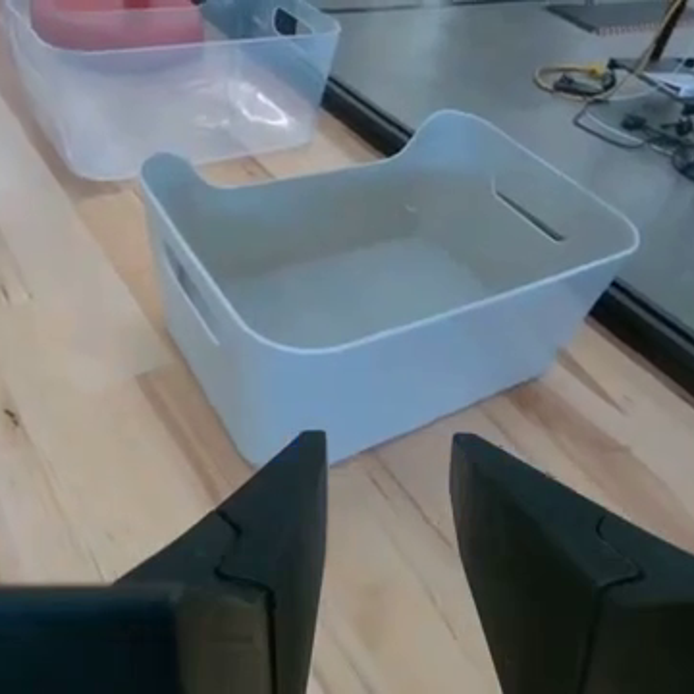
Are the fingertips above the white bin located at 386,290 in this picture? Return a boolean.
false
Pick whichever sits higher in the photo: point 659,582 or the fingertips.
the fingertips
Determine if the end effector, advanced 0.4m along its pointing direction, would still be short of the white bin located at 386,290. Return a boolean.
false
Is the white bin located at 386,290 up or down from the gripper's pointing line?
down
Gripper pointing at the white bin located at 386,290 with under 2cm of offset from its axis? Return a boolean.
false
